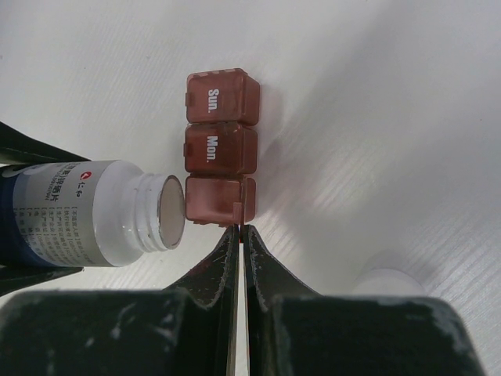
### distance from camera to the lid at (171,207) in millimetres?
Roughly 143mm.

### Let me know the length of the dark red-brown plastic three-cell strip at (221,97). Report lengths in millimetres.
I'd put the dark red-brown plastic three-cell strip at (221,97) at 85mm.

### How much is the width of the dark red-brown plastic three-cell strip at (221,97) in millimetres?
It's about 43mm across.

